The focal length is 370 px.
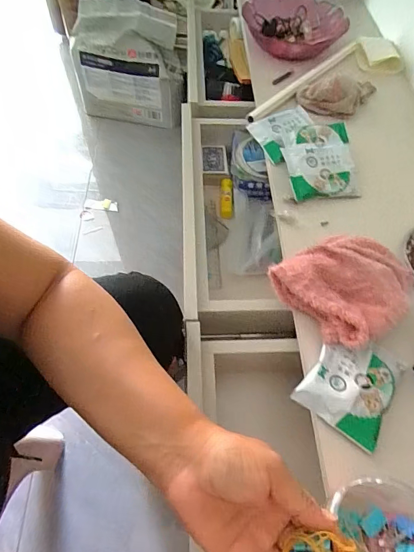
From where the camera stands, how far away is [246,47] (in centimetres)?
87.7

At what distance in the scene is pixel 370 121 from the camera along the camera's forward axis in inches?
34.41

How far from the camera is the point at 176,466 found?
26.7 cm

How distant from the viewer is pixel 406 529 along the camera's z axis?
34.0 cm

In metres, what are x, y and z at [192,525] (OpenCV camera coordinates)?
(-0.010, 0.175, 0.258)

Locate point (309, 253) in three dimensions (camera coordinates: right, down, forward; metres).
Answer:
(0.135, -0.030, 0.482)

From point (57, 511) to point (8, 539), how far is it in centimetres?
9.2

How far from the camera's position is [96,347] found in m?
0.30

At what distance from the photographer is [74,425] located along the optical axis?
0.78m

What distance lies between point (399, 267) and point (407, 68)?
601mm

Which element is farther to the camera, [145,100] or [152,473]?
[145,100]

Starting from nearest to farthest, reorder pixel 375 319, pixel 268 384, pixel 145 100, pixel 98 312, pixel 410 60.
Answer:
pixel 98 312 < pixel 375 319 < pixel 268 384 < pixel 410 60 < pixel 145 100

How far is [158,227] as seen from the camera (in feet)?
3.60

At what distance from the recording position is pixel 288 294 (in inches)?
18.86

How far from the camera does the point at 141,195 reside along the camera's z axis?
1.18 metres

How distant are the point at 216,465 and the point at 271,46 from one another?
0.85 metres

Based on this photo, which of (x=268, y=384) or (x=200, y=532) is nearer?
(x=200, y=532)

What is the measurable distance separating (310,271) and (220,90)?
73.7 cm

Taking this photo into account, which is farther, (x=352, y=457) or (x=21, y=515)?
(x=21, y=515)

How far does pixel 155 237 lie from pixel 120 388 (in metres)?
0.83

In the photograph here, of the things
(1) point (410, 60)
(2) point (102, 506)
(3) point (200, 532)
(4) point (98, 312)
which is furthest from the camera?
(1) point (410, 60)

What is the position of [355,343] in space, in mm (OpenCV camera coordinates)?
(170, 78, 422)

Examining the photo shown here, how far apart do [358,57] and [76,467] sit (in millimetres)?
1062
